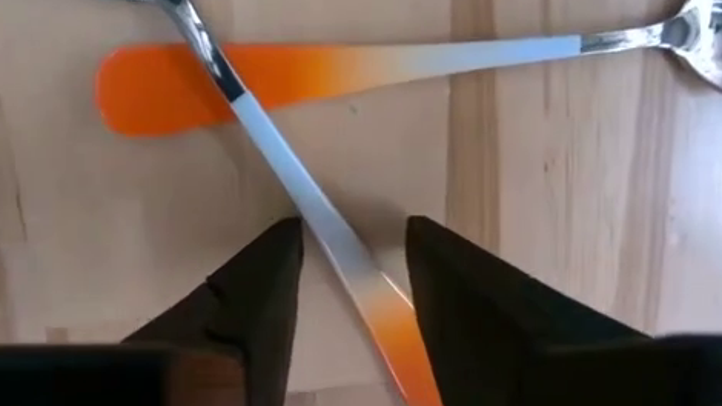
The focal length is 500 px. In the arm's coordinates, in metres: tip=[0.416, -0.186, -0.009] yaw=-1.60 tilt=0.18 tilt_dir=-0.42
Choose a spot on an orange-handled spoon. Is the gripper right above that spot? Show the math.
Orange-handled spoon: at (294, 174)
Where the gripper would land: (355, 237)
Gap right in the image ~ -0.013 m
Gap up in the image ~ 0.015 m
Image right, in the arm's axes = (cos(yaw), sin(yaw)) = (cos(-1.60), sin(-1.60)) = (-0.029, -1.000)
Image up, in the arm's axes = (-sin(yaw), cos(yaw)) = (1.000, -0.029)
Move = gap right * image right + gap up * image up = -0.013 * (-0.029, -1.000) + 0.015 * (1.000, -0.029) = (0.015, 0.013) m
Goal = tip + move = (0.416, -0.186) + (0.015, 0.013) = (0.431, -0.173) m
Distance to move = sqrt(0.015**2 + 0.013**2) = 0.01985 m
Lined up (within 0.02 m)? 0.01985 < 0.02, so yes
